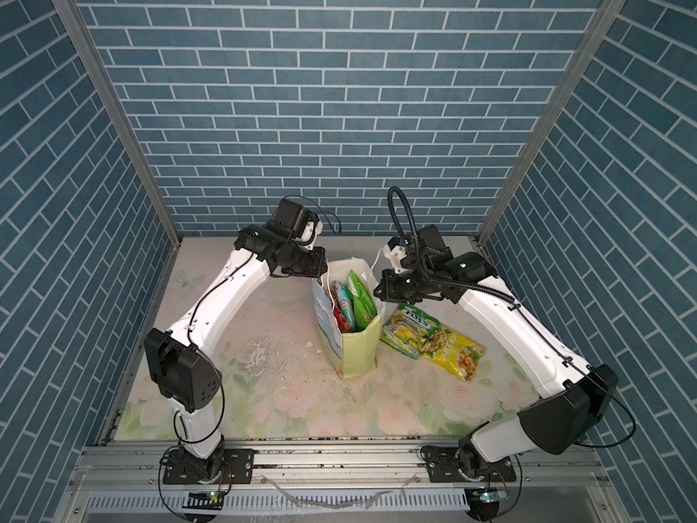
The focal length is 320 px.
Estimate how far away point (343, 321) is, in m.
0.78
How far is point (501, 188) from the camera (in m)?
1.10
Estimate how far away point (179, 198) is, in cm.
112.4
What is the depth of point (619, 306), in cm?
70.6
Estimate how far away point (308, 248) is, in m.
0.71
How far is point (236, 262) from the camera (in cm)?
52.9
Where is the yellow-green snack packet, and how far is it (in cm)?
(444, 346), 91.3 cm
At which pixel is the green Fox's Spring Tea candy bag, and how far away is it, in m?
(406, 333), 0.940 m
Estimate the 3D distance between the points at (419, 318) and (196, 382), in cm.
72.4
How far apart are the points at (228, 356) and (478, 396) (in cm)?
70.6
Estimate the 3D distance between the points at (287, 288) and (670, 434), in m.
0.94
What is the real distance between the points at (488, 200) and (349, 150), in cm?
55.1
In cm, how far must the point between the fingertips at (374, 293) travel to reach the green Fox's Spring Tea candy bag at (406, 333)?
24.3
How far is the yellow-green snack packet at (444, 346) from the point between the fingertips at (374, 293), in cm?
31.0
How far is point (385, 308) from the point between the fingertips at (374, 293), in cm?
6.0
